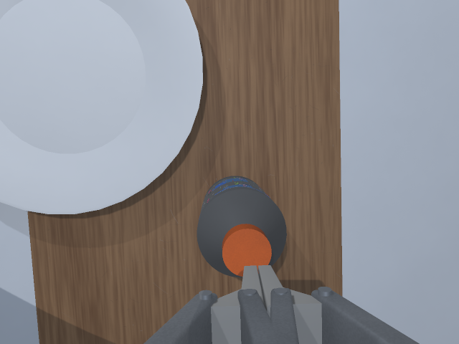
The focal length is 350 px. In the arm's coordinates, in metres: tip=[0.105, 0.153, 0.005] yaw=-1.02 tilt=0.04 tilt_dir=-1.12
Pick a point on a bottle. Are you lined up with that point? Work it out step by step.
Bottle: at (239, 226)
Spot straight below the gripper: (247, 247)
Gap right in the image ≈ -0.004 m
Gap up in the image ≈ 0.011 m
Image right, in the arm's axes = (cos(yaw), sin(yaw)) = (cos(-1.02), sin(-1.02)) = (0.523, -0.852)
Image up, in the arm's axes = (-sin(yaw), cos(yaw)) = (0.852, 0.523)
Move = gap right × image right + gap up × image up = -0.004 × (0.523, -0.852) + 0.011 × (0.852, 0.523) = (0.007, 0.009) m
Goal = tip + move = (0.105, 0.153) + (0.007, 0.009) = (0.112, 0.162) m
Distance to move = √(0.007² + 0.009²) = 0.011 m
Lined up (within 0.02 m)? 0.011 < 0.02, so yes
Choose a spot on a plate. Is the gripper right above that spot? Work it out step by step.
Plate: at (93, 99)
Spot straight below the gripper: (247, 247)
Gap right in the image ≈ -0.135 m
Gap up in the image ≈ 0.109 m
Image right, in the arm's axes = (cos(yaw), sin(yaw)) = (cos(-1.02), sin(-1.02)) = (0.523, -0.852)
Image up, in the arm's axes = (-sin(yaw), cos(yaw)) = (0.852, 0.523)
Move = gap right × image right + gap up × image up = -0.135 × (0.523, -0.852) + 0.109 × (0.852, 0.523) = (0.022, 0.172) m
Goal = tip + move = (0.105, 0.153) + (0.022, 0.172) = (0.127, 0.325) m
Distance to move = √(0.022² + 0.172²) = 0.173 m
Lined up (within 0.02 m)? 0.173 ≥ 0.02, so no
